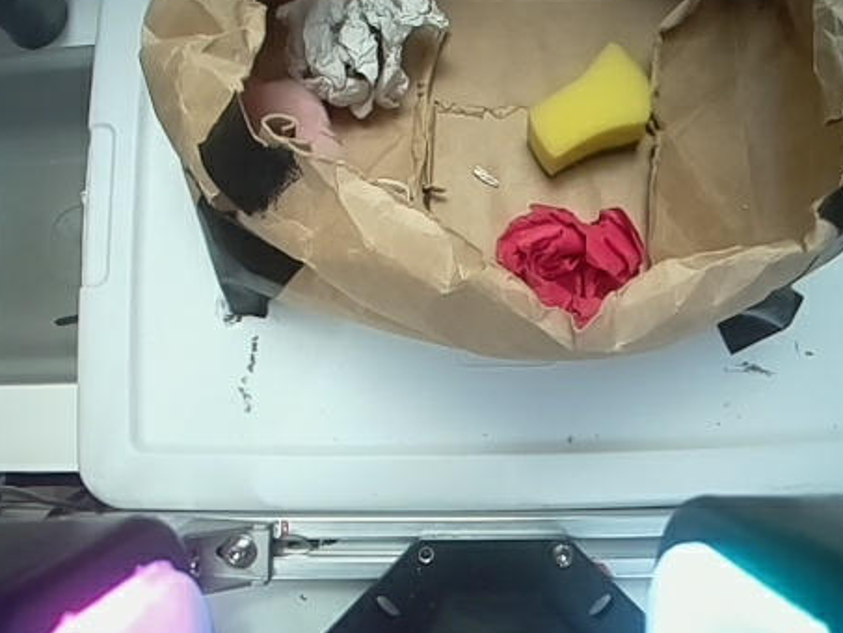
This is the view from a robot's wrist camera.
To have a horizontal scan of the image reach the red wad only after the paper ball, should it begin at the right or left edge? left
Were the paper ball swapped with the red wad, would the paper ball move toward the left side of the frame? no
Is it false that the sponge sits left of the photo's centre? yes
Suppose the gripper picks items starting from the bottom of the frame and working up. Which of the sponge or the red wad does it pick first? the red wad
